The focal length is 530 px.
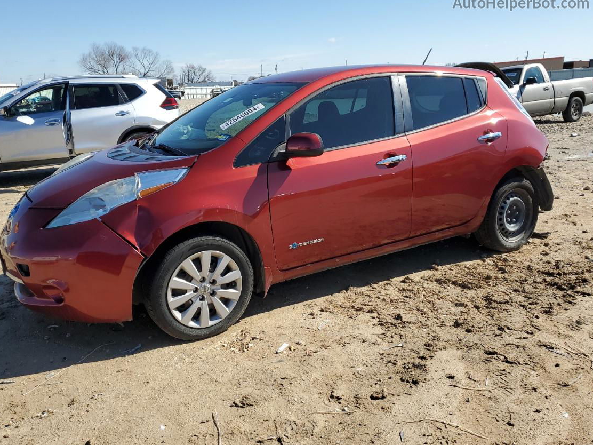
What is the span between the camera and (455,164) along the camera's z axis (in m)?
4.46

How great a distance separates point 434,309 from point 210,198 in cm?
189

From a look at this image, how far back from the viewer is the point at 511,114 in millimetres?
4879

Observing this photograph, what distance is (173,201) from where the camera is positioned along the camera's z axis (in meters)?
3.34

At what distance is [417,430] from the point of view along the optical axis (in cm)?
266

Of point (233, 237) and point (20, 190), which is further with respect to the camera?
point (20, 190)

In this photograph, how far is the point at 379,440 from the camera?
2.60m

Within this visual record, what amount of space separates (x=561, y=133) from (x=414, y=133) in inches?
461

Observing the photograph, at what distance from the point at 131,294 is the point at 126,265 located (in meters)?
0.22

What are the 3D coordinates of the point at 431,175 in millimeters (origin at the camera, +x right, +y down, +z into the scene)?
(1098, -386, 4339)

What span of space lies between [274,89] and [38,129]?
6078mm

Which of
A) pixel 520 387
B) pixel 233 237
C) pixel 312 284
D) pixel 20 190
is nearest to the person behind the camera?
pixel 520 387

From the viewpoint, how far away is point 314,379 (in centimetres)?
312

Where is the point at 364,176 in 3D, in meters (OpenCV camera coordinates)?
(0.51, -0.34, 3.99)

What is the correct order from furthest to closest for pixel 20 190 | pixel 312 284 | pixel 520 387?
pixel 20 190 > pixel 312 284 > pixel 520 387

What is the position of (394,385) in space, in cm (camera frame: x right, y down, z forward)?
(56, 93, 305)

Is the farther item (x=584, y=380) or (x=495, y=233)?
(x=495, y=233)

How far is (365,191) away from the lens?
4009mm

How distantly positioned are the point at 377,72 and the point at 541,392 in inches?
103

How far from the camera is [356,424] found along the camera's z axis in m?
2.72

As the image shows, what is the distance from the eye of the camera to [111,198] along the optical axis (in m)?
3.35

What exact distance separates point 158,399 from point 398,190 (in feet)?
7.70

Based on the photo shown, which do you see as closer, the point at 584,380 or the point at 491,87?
the point at 584,380
